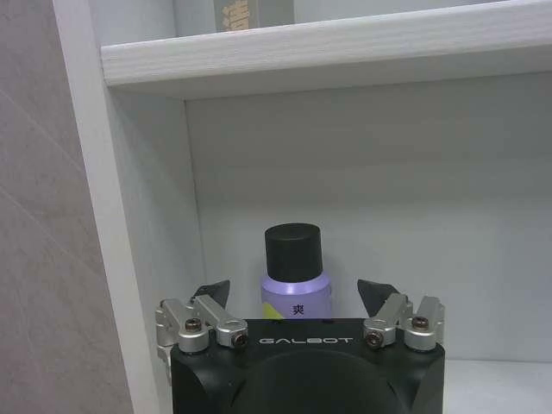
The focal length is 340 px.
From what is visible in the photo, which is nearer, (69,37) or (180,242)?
(69,37)

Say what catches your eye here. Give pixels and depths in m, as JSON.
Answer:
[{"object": "black cap", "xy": [293, 253], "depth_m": 0.193}]

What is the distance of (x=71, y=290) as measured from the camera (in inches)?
11.94

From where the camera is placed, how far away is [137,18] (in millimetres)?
183

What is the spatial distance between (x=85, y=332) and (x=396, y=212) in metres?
0.296

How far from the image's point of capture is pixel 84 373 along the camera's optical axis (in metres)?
0.324

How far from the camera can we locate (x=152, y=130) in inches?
7.71

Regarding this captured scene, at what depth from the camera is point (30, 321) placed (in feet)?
1.042

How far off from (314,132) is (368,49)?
0.102 m

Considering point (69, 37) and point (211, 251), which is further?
point (211, 251)

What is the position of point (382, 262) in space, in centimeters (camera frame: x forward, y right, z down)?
(25.2, 7.8, 3.8)

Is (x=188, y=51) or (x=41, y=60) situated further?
(x=41, y=60)

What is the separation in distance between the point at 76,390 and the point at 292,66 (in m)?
0.366

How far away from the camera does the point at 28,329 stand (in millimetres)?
320

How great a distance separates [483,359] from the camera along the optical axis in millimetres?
256

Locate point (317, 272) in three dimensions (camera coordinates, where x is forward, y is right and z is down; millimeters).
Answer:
(202, 24, 37)

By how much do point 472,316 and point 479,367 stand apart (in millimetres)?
38

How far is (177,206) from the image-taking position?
0.747ft
